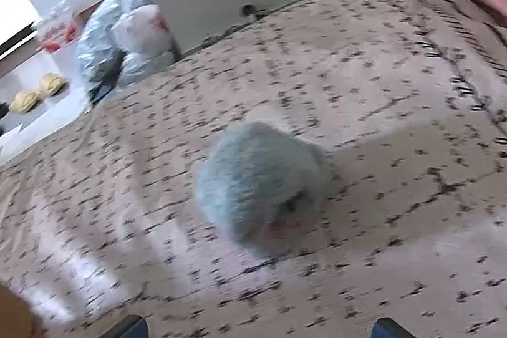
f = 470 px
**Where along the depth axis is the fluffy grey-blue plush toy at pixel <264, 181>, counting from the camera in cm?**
Around 28.9 cm

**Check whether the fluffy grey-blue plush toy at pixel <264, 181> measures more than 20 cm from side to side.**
Nope

